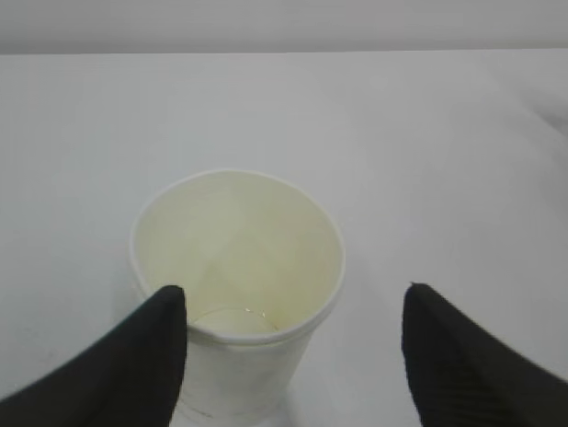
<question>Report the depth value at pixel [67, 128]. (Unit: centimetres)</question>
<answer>approx. 32.1cm</answer>
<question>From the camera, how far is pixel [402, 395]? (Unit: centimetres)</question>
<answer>approx. 20.0cm</answer>
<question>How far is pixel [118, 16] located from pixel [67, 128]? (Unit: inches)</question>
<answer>approx. 6.3in</answer>
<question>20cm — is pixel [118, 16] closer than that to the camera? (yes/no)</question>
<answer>no</answer>
